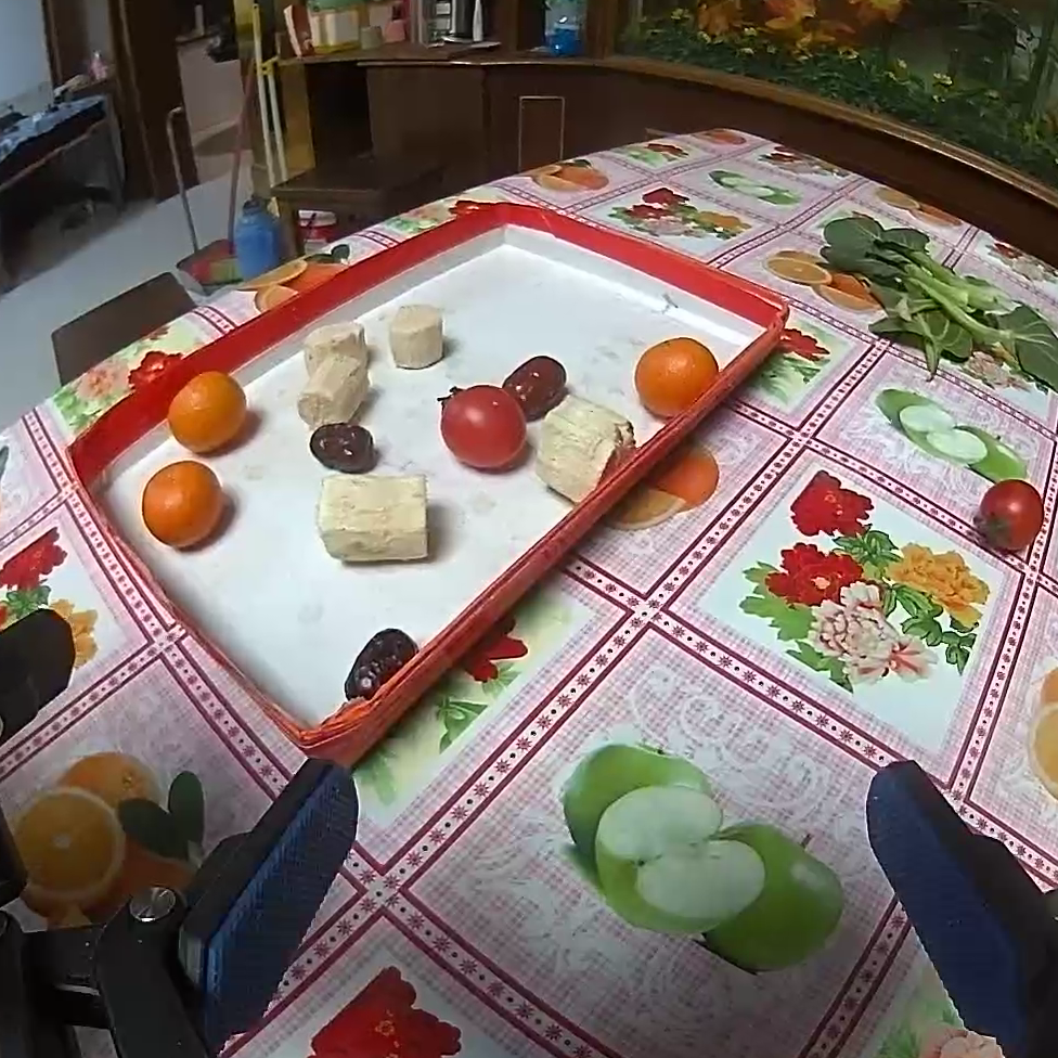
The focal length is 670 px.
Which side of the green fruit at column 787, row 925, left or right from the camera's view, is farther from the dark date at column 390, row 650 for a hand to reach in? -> Right.
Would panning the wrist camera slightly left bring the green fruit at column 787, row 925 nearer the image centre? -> No.
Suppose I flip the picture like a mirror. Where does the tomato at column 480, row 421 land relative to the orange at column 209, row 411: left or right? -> Left.
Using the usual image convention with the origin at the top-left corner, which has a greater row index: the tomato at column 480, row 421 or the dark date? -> The dark date.
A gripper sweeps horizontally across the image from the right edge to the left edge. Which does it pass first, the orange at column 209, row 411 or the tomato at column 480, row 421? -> The tomato.
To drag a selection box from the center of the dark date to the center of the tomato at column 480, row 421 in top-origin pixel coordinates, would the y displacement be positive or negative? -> Negative.
